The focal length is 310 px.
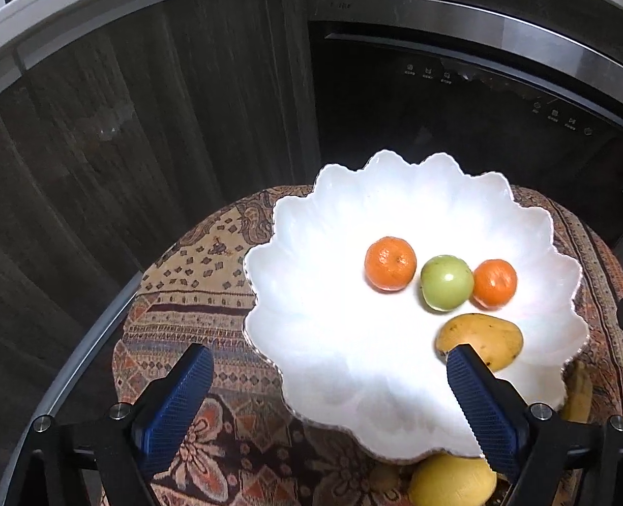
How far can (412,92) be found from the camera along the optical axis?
411 mm

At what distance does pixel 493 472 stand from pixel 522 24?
1.503 ft

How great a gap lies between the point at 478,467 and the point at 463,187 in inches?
10.23

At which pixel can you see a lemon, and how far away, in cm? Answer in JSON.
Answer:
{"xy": [450, 484], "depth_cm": 14.2}

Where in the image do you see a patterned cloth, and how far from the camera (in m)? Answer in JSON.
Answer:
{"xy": [212, 262], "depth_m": 0.332}

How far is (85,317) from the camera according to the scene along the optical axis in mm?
334

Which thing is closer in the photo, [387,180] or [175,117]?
[387,180]

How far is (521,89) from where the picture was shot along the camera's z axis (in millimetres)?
305

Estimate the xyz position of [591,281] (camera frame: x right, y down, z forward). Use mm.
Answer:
(327, 31, 257)

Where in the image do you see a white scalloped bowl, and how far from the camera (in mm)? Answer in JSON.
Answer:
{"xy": [344, 220], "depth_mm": 304}

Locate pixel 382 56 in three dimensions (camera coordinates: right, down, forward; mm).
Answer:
(101, -293, 391)

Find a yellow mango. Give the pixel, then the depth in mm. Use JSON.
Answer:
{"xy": [480, 338], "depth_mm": 206}

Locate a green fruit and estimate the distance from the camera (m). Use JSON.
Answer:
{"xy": [446, 282], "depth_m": 0.235}

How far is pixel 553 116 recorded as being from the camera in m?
0.298

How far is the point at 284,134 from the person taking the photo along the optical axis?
56.8 centimetres

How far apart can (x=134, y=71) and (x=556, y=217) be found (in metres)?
0.553

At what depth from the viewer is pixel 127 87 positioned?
27.4cm

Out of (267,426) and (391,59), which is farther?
(391,59)

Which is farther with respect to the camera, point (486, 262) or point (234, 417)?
point (486, 262)

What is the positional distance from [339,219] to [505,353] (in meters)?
0.194

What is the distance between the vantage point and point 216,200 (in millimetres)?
487

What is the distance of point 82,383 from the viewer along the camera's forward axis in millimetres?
342
